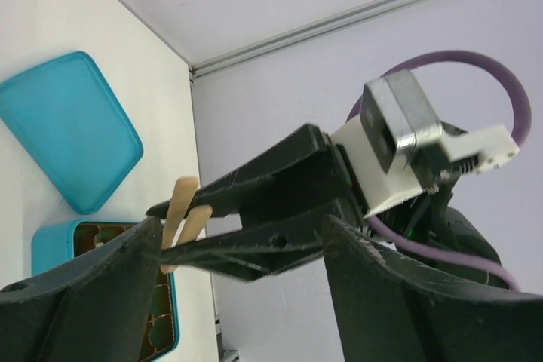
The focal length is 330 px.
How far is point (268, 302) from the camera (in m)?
0.750
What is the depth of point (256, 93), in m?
0.843
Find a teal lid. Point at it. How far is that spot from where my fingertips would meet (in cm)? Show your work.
Where the fingertips would meet: pixel (240, 223), depth ≈ 14.9 cm
Teal lid: pixel (66, 128), depth ≈ 43.0 cm
Ahead = object depth - fingertip depth = 43.0 - 14.9 = 28.1 cm
Right of the fingertips ≈ -23.5 cm
Down from the fingertips ≈ -9.0 cm
Total distance = √(ahead² + right² + down²) = √(28.1² + (-23.5)² + (-9.0)²) = 37.7 cm
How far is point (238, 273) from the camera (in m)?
0.231
